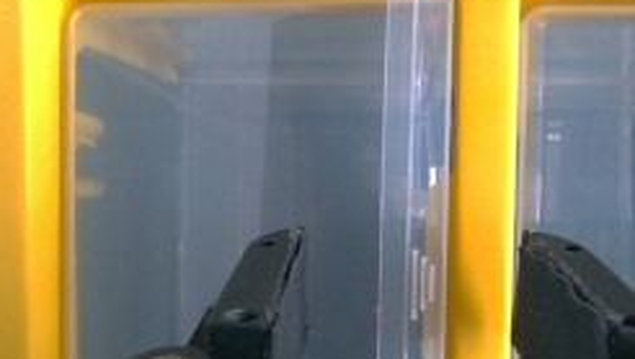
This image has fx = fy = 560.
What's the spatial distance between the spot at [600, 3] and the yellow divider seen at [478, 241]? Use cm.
Close to 5.6 centimeters.
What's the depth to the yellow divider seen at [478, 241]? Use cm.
I'd estimate 10.9 centimeters.
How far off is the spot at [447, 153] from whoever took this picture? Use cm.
Its depth is about 10.8 centimeters.
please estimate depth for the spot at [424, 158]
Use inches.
Its depth is about 4.1 inches.
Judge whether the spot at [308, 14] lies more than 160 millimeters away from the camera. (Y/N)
N
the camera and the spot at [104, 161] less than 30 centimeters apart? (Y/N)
Y
